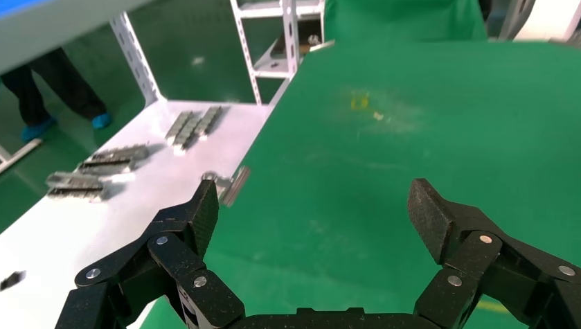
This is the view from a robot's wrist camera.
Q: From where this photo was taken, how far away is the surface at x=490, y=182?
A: 38.6 cm.
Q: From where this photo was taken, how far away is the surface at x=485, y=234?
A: 10.5 cm.
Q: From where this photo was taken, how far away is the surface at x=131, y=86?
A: 258.1 cm.
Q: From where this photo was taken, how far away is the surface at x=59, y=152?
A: 207.7 cm.
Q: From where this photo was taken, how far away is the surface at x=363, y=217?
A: 36.7 cm.
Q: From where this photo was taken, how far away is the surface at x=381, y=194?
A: 39.1 cm.
